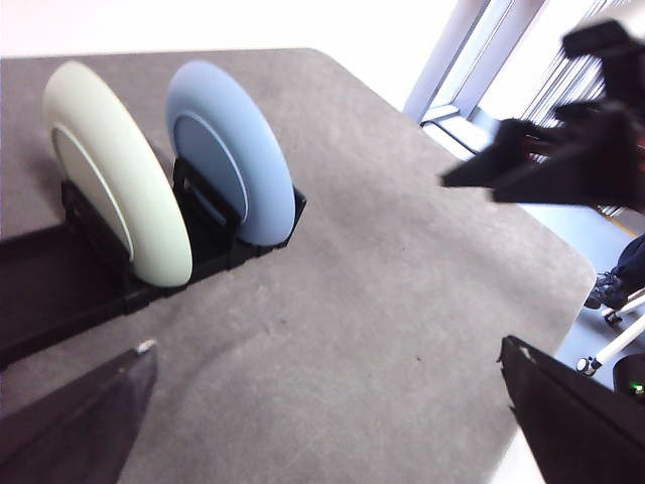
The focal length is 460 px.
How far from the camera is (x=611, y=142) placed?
0.912 ft

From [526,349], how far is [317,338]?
398 millimetres

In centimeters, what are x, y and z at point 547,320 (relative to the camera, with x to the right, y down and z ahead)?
(32.5, 11.7, 68.8)

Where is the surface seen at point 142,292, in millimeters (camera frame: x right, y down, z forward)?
(-175, 47, 427)

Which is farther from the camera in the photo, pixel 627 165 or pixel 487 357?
pixel 487 357

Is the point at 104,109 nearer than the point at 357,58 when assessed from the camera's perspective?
Yes

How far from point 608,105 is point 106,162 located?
0.33m

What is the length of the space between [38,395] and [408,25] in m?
1.40

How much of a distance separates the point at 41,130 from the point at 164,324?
31.2cm

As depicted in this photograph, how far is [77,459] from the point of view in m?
0.09

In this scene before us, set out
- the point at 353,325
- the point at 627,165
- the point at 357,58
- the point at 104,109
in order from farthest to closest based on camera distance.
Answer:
the point at 357,58 → the point at 353,325 → the point at 104,109 → the point at 627,165

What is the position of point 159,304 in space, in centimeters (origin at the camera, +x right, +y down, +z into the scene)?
(-16.8, 6.1, 45.3)

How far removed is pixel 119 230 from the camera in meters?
0.37

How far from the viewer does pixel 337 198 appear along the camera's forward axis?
0.70m

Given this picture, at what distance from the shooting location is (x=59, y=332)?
1.258ft

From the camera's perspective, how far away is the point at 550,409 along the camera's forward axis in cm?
9.8

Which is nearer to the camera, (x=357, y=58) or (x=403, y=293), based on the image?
(x=403, y=293)

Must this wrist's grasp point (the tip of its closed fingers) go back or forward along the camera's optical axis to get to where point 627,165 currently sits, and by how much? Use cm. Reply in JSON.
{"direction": "forward", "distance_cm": 15.6}

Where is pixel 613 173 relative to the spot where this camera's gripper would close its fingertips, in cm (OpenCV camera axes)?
(17.3, -7.2, 16.0)

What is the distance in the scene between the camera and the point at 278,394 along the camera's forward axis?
42.7cm

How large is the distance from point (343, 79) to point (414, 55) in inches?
26.29

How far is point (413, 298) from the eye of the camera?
606mm

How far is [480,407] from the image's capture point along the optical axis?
1.696 ft

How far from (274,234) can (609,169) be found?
0.30m

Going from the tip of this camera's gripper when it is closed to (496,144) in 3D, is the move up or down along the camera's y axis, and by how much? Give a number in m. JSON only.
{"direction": "up", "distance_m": 0.105}

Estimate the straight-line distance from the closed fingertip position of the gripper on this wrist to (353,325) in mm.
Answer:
412

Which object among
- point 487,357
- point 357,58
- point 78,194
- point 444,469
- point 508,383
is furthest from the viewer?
point 357,58
